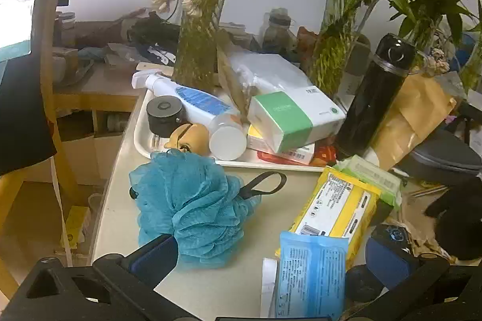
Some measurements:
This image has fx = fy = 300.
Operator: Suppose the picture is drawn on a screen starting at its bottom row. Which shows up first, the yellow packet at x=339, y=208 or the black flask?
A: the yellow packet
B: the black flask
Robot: A
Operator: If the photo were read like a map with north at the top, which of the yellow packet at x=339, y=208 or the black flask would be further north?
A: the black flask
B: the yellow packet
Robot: A
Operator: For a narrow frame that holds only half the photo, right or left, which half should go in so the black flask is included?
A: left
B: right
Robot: B
